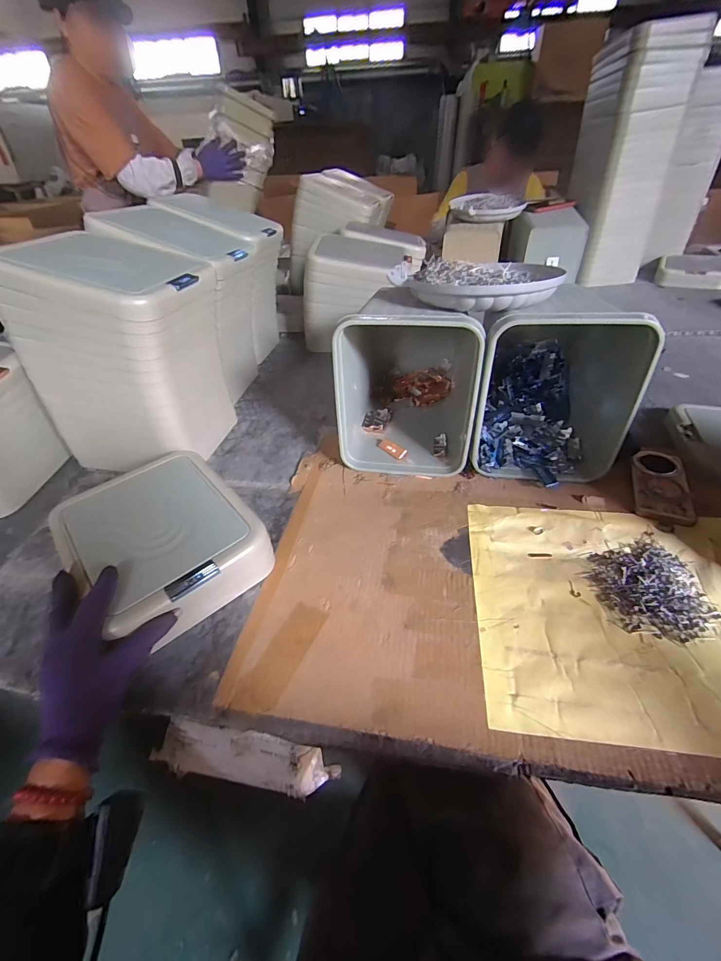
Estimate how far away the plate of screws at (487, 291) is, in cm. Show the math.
Edges: (404, 283), (557, 289)
Physical size ≈ 24.7 cm
Size in pixels = √((557 - 404)² + (289 - 283)²) = 153 px
Focal length ≈ 390 px
Depth = focal length · physical size / size in pixels = 390 · 24.7 / 153 = 63.0 cm
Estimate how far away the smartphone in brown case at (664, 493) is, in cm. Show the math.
Edges: (666, 452), (666, 527)
Physical size ≈ 11.5 cm
Size in pixels = 527 - 452 = 75 px
Depth = focal length · physical size / size in pixels = 390 · 11.5 / 75 = 59.8 cm
